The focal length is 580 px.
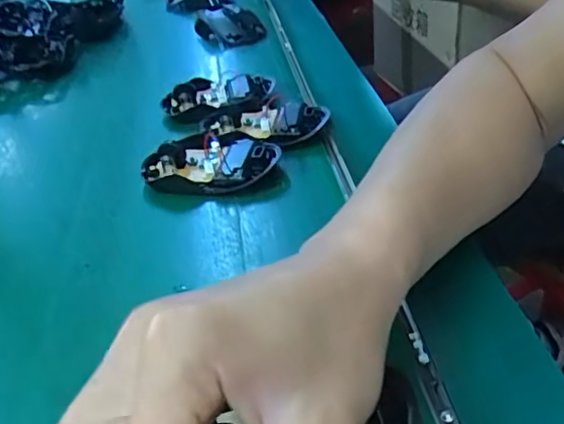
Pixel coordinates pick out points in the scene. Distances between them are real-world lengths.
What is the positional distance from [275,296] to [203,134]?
0.894 ft

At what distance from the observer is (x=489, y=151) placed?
309 mm

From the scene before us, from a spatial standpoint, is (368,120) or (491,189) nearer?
(491,189)

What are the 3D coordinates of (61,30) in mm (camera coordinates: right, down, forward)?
(-255, -210, 679)

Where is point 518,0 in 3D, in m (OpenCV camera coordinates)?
(0.252, -0.225, 0.610)

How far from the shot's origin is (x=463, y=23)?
984mm

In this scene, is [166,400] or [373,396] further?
[373,396]

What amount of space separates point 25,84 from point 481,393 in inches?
21.34

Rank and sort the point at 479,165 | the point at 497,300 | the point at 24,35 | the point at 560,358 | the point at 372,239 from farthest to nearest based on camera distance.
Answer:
the point at 560,358, the point at 24,35, the point at 497,300, the point at 479,165, the point at 372,239

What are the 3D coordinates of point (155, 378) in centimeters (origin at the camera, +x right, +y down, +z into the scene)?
(-3.4, 4.5, 16.1)

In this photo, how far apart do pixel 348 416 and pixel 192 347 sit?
52 mm

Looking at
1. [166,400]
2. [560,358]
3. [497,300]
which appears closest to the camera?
[166,400]

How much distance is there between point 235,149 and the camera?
0.407 m

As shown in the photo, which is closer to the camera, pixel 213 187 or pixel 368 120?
pixel 213 187

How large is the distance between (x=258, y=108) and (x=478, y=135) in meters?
0.212

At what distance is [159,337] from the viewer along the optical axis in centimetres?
16.5

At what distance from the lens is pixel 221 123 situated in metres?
0.443

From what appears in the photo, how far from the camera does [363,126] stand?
84.6 cm

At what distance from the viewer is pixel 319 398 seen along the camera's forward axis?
173 mm

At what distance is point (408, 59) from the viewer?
1205mm

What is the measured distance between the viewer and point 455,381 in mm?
441

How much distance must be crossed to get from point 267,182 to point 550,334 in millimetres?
617

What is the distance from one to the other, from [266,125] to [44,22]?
413mm
